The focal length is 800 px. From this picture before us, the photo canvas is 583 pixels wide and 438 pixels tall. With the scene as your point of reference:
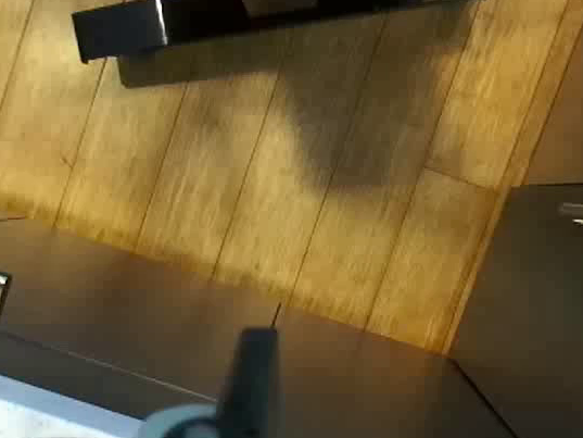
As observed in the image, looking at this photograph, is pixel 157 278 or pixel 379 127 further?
pixel 379 127

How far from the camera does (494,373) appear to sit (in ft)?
3.272

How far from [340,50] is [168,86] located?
0.946 ft

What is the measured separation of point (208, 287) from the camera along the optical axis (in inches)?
48.29

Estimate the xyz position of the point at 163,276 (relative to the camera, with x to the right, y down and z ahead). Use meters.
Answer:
(-0.186, 0.085, 1.174)

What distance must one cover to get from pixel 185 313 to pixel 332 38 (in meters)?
0.603

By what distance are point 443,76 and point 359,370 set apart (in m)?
0.604

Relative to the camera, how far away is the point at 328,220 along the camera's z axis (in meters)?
1.349

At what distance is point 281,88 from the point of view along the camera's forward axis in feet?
4.405

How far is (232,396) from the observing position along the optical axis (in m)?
0.130

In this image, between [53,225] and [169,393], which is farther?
[53,225]

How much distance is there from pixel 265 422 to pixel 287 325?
98.3 cm

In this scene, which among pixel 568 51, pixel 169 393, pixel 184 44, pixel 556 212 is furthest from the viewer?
pixel 568 51

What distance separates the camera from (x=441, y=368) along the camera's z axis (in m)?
1.142

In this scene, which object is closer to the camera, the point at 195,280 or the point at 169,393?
the point at 169,393

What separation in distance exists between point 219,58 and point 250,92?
74 millimetres

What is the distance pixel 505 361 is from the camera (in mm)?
959

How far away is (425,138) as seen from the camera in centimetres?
134.0

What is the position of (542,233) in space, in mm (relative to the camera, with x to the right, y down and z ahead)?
(330, 18, 1030)

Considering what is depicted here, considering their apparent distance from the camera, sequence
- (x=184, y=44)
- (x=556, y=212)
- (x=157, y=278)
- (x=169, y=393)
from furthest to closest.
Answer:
(x=184, y=44) > (x=157, y=278) > (x=556, y=212) > (x=169, y=393)

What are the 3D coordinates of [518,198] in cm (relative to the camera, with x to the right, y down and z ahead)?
(35.9, -3.2, 124.5)

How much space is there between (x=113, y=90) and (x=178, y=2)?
0.218 m

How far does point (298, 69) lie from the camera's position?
1.341m
